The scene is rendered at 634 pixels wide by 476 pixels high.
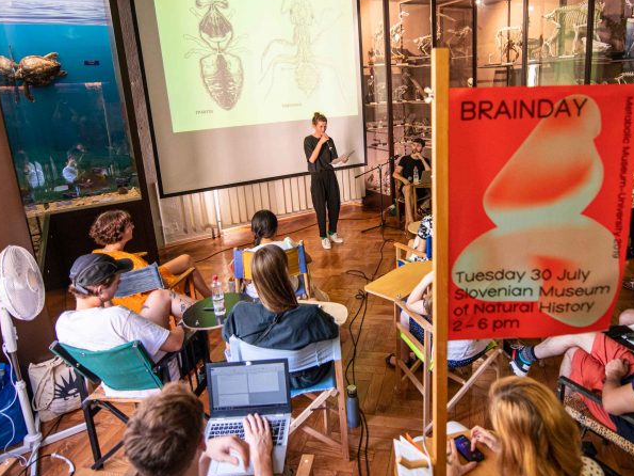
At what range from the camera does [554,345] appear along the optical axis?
259 cm

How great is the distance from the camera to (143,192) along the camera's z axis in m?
4.89

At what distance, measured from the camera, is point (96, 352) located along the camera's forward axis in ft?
7.35

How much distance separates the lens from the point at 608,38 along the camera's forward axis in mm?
4750

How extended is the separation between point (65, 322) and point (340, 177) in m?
4.92

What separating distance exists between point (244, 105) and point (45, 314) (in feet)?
9.89

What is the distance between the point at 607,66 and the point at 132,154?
17.7 ft

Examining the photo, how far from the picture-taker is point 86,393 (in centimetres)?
292

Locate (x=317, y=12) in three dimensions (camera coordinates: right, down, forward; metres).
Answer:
(0.02, -2.78, 5.40)

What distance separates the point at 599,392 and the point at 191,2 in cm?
490

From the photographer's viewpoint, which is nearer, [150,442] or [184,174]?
[150,442]

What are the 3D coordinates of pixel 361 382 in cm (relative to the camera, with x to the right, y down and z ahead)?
(32, 94, 313)

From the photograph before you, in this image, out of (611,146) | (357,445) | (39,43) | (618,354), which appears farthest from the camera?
(39,43)

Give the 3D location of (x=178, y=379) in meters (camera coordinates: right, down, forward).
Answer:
(-0.76, 0.78, 2.79)

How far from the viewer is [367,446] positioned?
261 cm

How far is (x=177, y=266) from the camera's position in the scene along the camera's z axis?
3642 mm

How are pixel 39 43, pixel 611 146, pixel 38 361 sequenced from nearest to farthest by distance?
pixel 611 146 → pixel 38 361 → pixel 39 43

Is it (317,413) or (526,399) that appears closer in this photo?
(526,399)

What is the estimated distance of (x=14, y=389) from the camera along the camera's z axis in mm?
3019

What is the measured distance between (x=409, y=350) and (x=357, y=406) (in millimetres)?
713

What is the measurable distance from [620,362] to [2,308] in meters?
2.97

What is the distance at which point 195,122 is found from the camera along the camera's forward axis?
200 inches

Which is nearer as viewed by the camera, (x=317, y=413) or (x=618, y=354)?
(x=618, y=354)
